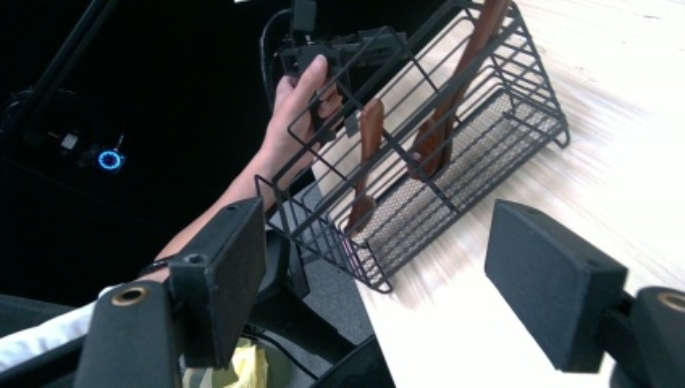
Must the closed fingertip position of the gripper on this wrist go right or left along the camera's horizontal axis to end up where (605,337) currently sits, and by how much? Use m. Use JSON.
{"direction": "right", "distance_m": 0.040}

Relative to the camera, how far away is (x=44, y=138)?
0.923 meters

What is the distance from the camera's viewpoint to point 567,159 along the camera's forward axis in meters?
0.275

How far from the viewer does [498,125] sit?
13.22 inches

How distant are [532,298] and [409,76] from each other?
437 mm

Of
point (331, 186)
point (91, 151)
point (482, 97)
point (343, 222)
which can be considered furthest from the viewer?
point (91, 151)

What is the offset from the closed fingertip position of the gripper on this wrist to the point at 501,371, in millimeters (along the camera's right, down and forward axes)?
(98, 112, 121)

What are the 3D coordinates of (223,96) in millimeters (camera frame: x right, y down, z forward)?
(-351, -290, 1040)

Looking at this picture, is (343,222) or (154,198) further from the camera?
(154,198)

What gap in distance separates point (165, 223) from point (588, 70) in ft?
3.827

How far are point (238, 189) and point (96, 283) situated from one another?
83.1cm

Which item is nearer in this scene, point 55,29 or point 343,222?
point 343,222

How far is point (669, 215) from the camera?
215 millimetres

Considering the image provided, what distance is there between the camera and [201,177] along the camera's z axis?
47.83 inches

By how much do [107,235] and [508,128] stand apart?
1.096 metres

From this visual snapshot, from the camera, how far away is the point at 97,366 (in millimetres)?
47

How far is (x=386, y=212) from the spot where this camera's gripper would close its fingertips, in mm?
267

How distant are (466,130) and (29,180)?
1086 millimetres

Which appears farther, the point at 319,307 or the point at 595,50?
the point at 319,307

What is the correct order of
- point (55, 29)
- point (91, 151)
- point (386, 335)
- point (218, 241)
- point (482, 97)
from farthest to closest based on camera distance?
point (91, 151) → point (55, 29) → point (482, 97) → point (386, 335) → point (218, 241)

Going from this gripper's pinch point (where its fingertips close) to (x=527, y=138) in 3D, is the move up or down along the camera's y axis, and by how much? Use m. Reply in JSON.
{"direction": "up", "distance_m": 0.056}

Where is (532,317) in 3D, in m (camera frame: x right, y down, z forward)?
(0.044, 0.029, 0.081)

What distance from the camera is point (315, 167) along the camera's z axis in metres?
0.512

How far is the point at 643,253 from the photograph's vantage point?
0.214 meters

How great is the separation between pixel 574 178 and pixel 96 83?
1095 mm

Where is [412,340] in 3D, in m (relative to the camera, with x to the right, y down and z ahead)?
(0.058, 0.120, 0.286)

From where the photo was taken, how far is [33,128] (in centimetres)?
88.6
